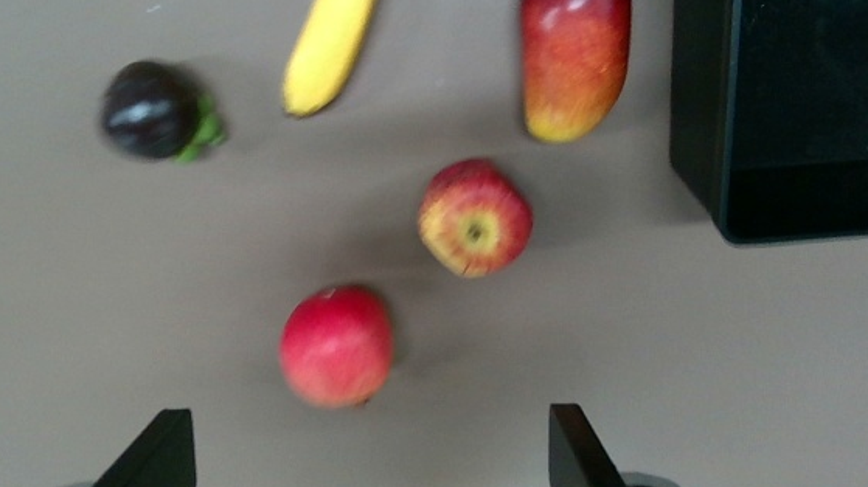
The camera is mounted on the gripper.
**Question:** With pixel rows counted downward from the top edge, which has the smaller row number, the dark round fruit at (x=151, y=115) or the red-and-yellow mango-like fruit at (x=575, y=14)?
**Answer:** The red-and-yellow mango-like fruit

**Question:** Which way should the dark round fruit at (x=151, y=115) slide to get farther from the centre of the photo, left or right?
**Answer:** Left

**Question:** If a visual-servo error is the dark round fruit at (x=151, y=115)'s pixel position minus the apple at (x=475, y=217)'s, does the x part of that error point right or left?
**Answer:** Left

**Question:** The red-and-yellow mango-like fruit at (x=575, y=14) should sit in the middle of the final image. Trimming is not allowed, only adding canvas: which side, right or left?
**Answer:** Right

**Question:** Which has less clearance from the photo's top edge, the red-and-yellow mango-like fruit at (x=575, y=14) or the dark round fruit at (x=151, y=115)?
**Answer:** The red-and-yellow mango-like fruit

